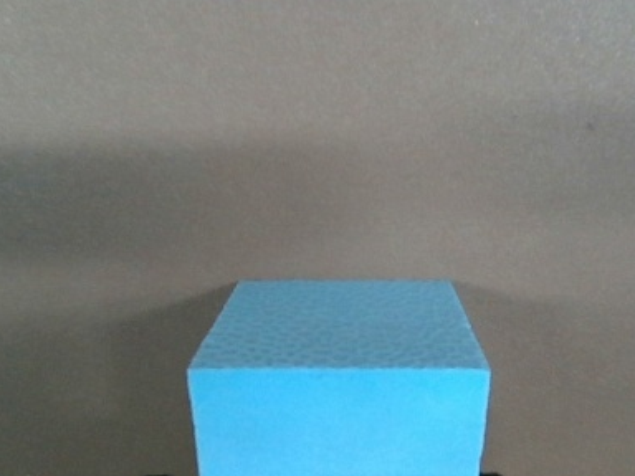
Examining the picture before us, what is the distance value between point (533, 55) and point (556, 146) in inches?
0.96

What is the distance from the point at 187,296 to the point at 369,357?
7.6 centimetres

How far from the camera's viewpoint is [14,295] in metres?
0.18

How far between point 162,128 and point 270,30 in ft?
0.12

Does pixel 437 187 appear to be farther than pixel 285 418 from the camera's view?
Yes

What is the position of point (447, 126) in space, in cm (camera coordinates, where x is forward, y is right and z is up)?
(16.8, 3.4, 2.9)

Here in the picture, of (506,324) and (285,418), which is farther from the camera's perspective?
(506,324)

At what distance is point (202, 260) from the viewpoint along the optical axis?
0.18 meters

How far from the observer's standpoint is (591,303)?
0.18 m

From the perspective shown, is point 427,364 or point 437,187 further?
point 437,187

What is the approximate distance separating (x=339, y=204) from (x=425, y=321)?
0.05 metres

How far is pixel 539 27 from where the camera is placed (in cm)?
16.1

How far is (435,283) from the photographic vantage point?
172mm

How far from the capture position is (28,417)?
192mm

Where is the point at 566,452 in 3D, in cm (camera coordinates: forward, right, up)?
(18.6, 7.6, -6.5)

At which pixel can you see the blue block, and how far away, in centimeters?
(338, 412), 12.0 centimeters

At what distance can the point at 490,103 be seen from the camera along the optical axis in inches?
6.53

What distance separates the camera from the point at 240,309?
6.05 inches
